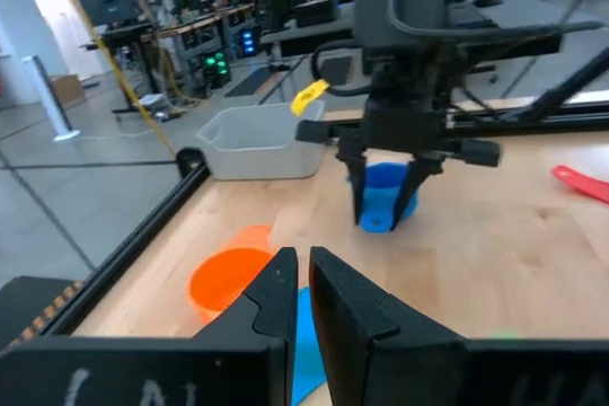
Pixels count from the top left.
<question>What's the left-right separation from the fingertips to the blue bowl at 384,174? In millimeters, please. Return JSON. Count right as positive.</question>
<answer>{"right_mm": 113}</answer>
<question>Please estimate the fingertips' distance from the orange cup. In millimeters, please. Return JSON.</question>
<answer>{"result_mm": 244}</answer>
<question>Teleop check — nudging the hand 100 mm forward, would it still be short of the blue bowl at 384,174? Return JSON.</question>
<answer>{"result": true}</answer>
